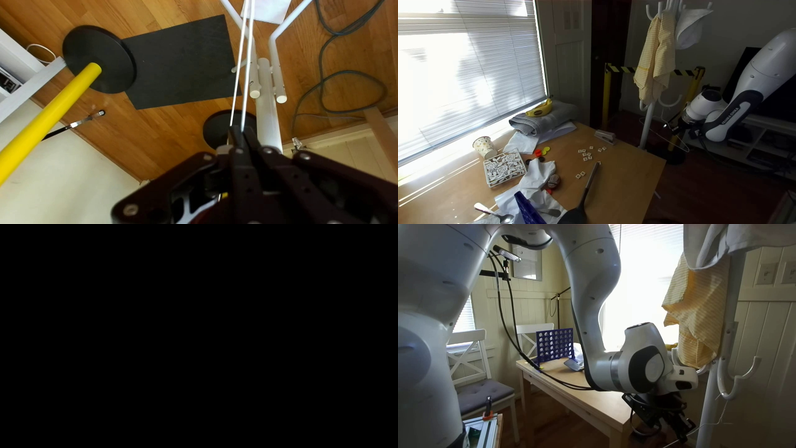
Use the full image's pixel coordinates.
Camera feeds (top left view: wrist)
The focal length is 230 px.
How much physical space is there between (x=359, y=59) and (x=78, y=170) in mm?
1688

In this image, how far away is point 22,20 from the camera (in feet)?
3.46

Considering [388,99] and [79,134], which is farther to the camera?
[79,134]

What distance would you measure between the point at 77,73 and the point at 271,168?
50.03 inches

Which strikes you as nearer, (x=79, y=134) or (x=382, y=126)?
(x=382, y=126)

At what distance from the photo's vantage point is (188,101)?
4.034 feet

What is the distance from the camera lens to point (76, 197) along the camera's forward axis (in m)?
1.45

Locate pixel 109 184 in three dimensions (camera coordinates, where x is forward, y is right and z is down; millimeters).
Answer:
(1682, -669, 521)

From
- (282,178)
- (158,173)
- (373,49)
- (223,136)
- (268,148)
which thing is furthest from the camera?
(158,173)

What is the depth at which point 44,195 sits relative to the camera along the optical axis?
1.31 meters

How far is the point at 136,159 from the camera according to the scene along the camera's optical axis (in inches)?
67.35

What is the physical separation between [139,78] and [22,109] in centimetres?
78.4

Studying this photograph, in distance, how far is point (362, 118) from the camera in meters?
1.13

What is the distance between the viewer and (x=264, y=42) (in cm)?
93.9

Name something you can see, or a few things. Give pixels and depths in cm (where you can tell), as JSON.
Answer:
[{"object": "hanger", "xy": [254, 79]}, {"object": "yellow barrier post", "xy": [59, 108], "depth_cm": 88.1}]

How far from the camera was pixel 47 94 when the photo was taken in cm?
137.4

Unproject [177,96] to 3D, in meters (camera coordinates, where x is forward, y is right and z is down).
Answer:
(1.214, -0.126, -0.093)

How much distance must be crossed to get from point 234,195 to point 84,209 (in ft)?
5.50
